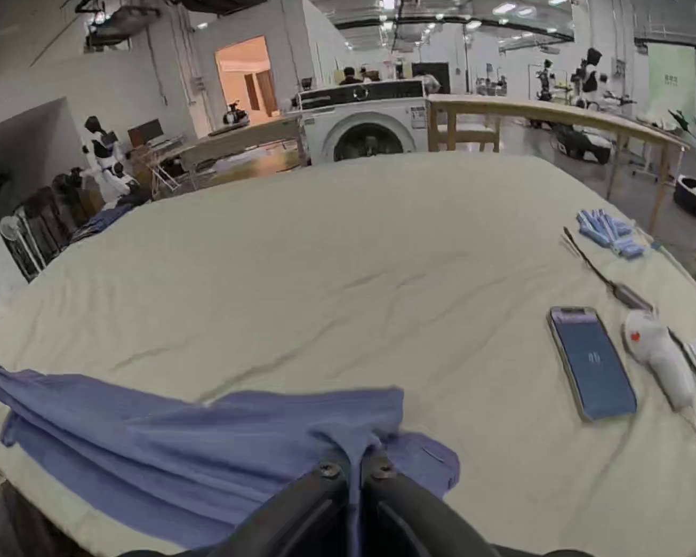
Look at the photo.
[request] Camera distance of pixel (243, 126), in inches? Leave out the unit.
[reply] 62.4
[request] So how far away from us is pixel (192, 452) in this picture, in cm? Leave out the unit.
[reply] 20.3
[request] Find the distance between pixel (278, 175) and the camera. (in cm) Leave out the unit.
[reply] 105.2
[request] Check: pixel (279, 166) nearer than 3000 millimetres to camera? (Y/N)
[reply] Y
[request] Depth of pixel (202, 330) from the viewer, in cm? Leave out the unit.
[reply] 37.3
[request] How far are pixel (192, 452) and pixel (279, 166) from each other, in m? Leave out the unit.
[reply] 1.786
